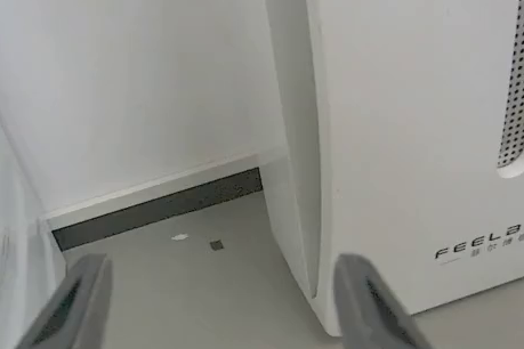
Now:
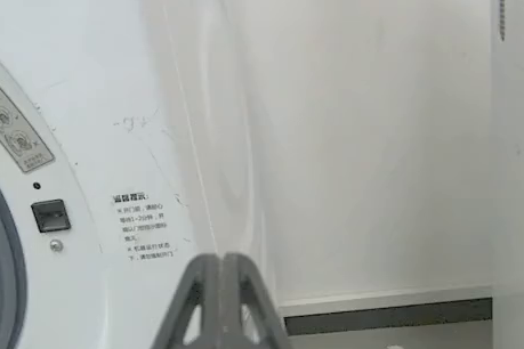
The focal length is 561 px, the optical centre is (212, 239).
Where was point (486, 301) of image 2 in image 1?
[255, 171]
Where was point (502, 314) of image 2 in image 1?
[269, 181]
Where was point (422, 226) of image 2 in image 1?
[181, 97]
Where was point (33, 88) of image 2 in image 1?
out of view
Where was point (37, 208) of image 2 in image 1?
out of view
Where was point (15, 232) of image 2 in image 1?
out of view
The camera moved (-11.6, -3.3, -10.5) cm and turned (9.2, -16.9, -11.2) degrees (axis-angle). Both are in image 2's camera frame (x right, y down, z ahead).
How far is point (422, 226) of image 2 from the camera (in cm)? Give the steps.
In image 1: (181, 97)
Lens distortion: small
Corrected for the turn = (181, 97) rotated by (-9.2, 16.9, 11.2) degrees = (367, 200)
Shift in x = 367 - 422 = -55 px
Pixels from centre = 367 - 212 = 155 px
Depth = (focal length * move right - pixels from centre * move ahead) / shift = (561 * (-11.6) - 155 * (-10.5)) / (-55) = (-6507.6 - (-1627.5)) / (-55) = -4880.1 / (-55) = 88.7 cm
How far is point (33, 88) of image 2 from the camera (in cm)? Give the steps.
In image 1: out of view, so can't triangulate
Estimated depth ≈ 32.2 cm
